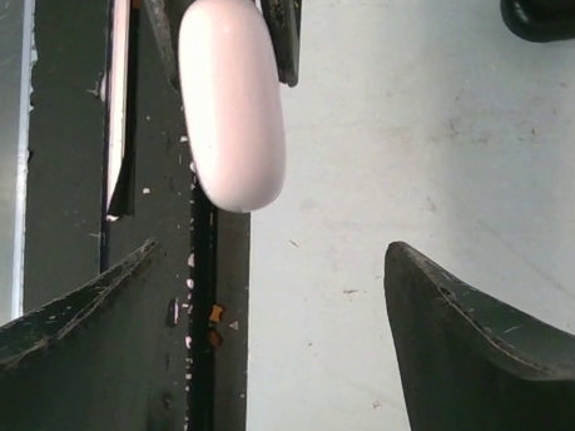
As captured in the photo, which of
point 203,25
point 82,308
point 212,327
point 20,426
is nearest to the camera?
point 20,426

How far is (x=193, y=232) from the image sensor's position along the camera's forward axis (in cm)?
31.0

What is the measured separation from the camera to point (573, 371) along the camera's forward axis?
0.065 m

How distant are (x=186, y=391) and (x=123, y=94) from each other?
17.8 centimetres

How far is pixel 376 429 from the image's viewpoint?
282 millimetres

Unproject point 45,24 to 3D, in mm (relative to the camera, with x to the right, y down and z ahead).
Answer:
(-157, -124, 338)

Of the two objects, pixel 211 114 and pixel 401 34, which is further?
pixel 401 34

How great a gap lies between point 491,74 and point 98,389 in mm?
239

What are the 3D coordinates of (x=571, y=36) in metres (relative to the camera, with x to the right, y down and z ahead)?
(0.130, -0.082, 0.245)

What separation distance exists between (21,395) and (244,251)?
242mm

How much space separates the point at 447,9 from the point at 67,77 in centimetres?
23.0

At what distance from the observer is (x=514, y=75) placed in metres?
0.263

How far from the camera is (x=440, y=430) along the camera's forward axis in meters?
0.100

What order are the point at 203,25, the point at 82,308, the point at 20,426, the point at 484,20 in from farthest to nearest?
the point at 484,20 → the point at 203,25 → the point at 82,308 → the point at 20,426

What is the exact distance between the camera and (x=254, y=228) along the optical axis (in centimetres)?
30.2

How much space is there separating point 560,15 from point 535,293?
128 mm

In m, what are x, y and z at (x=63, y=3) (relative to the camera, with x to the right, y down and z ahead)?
(-0.144, -0.136, 0.334)

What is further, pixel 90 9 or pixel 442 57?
pixel 90 9

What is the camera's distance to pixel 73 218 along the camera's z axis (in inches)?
13.01

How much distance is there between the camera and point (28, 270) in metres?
0.340

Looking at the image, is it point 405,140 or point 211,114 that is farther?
point 405,140

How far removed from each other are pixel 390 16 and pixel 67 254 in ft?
0.773

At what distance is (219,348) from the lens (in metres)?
0.316
